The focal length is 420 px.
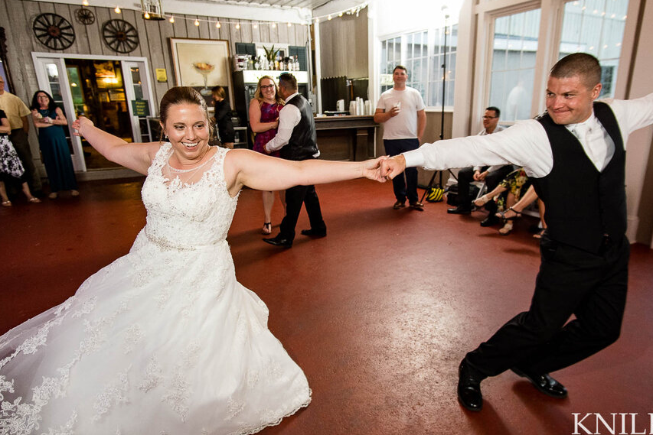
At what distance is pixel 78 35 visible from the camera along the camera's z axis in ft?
29.0

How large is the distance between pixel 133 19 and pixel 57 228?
5583 millimetres

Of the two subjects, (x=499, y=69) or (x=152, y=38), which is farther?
(x=152, y=38)

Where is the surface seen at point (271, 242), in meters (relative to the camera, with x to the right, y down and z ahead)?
(-0.59, 0.28, 4.62)

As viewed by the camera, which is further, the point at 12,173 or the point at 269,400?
the point at 12,173

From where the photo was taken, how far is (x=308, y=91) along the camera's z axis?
10005mm

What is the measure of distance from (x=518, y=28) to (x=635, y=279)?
3.82 meters

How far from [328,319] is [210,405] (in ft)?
4.28

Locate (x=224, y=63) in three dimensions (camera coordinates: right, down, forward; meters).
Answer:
(-2.37, -3.59, 10.12)

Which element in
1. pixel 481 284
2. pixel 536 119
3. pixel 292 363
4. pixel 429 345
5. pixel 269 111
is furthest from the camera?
pixel 269 111

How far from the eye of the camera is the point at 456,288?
137 inches

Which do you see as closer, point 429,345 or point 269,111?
point 429,345

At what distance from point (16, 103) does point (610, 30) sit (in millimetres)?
8623

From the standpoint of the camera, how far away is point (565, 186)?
176cm

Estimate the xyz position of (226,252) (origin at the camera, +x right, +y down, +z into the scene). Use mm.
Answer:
(-492, 175, 2100)

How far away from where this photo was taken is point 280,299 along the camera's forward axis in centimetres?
338

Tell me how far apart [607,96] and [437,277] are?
3.12 meters

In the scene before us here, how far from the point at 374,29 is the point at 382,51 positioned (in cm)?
44

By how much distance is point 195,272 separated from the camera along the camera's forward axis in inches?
77.4

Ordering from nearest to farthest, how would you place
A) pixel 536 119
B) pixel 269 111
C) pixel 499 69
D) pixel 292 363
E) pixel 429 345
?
pixel 536 119 → pixel 292 363 → pixel 429 345 → pixel 269 111 → pixel 499 69

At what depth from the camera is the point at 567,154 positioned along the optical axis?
1.74 meters

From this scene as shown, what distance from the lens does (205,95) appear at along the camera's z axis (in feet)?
33.0

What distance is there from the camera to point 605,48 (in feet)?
15.3
